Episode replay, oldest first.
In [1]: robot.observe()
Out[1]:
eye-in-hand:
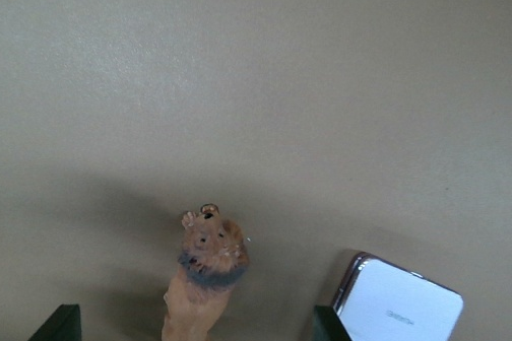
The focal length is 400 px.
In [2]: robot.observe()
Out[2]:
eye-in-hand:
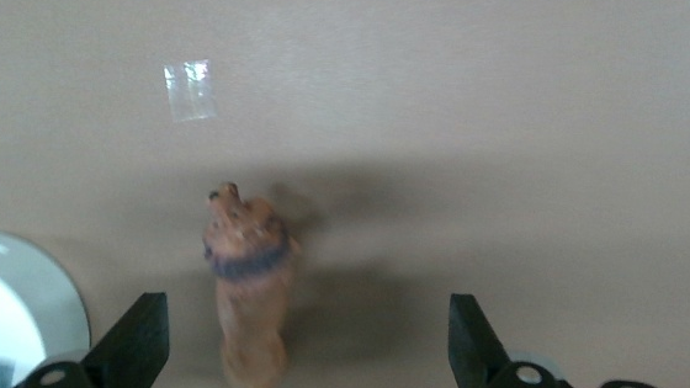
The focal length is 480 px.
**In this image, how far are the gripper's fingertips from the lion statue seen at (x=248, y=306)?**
43mm

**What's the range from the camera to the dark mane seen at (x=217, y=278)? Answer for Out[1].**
181mm

